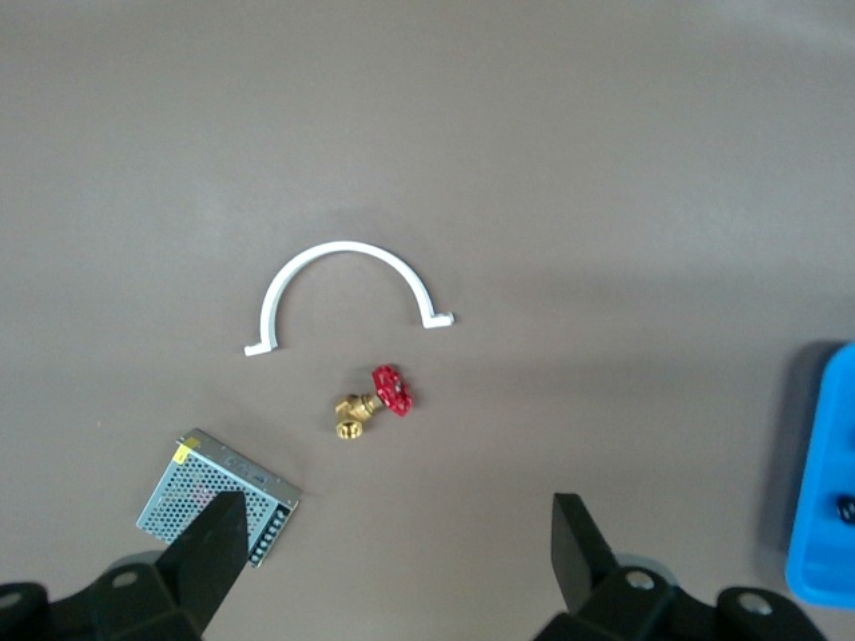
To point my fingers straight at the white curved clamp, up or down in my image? Up.
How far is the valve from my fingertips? 33.2 centimetres.
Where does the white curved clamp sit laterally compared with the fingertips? 1.0 centimetres right.
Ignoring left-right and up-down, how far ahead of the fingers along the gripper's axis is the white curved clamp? 32.5 centimetres.
